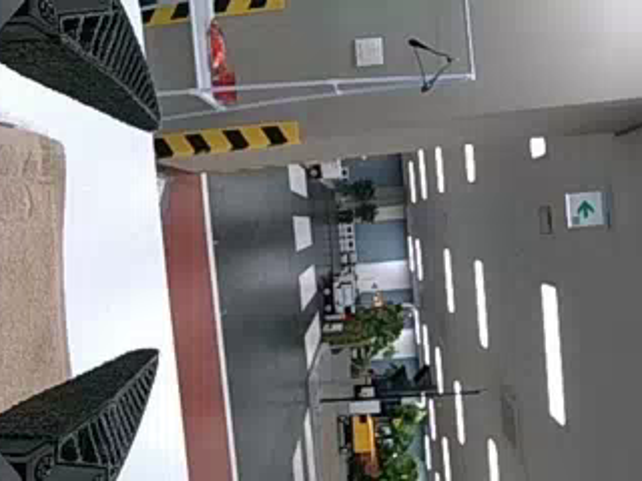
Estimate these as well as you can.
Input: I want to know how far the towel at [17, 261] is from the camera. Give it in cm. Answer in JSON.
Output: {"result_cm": 33.0}
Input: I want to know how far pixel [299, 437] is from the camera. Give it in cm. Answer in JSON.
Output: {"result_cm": 556.2}
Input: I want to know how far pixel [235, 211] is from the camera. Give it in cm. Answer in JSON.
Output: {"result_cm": 379.6}
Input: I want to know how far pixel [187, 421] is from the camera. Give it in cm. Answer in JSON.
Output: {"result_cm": 255.2}
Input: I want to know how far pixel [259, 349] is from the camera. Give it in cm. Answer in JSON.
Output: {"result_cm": 419.0}
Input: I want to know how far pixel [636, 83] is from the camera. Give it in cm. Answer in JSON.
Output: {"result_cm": 186.3}
